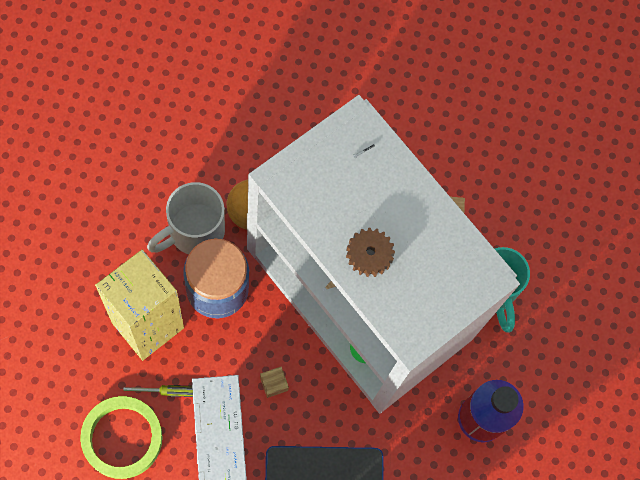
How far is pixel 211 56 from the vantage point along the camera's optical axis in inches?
67.42

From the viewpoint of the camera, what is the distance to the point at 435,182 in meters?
1.369

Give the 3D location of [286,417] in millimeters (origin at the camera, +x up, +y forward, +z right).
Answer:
(-225, 1576, -43)

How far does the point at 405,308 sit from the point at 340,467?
1.044ft

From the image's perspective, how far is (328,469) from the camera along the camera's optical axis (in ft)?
5.092

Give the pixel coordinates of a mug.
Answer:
(191,218)

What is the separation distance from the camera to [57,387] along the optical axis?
1568 millimetres

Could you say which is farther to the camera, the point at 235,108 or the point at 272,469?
the point at 235,108

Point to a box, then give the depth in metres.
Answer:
(141, 304), 1.405 metres

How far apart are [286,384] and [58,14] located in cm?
60.9

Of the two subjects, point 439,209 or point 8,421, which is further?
point 8,421

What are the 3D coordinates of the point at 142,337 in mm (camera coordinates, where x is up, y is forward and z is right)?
(-116, 1480, -212)

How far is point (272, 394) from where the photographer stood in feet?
5.142

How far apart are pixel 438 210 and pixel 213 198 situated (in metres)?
0.358

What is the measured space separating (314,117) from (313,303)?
26.7cm

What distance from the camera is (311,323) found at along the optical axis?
5.232ft

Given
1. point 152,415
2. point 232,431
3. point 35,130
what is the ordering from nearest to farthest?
point 232,431 < point 152,415 < point 35,130

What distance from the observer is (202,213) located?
5.388 feet

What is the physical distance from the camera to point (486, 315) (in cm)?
139.7
